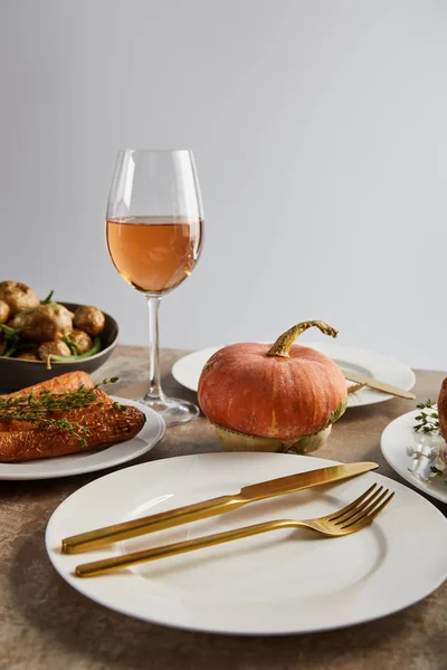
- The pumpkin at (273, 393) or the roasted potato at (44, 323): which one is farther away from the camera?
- the roasted potato
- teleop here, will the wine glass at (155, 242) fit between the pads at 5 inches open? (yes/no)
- yes
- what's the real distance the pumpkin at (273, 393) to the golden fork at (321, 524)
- roughly 5.4 inches
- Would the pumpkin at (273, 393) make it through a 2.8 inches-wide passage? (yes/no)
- no
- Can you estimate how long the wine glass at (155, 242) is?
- roughly 9.2 inches
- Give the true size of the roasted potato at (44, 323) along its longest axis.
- roughly 2.2 inches
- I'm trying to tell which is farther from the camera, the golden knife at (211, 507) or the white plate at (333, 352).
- the white plate
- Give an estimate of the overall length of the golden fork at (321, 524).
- roughly 8.4 inches
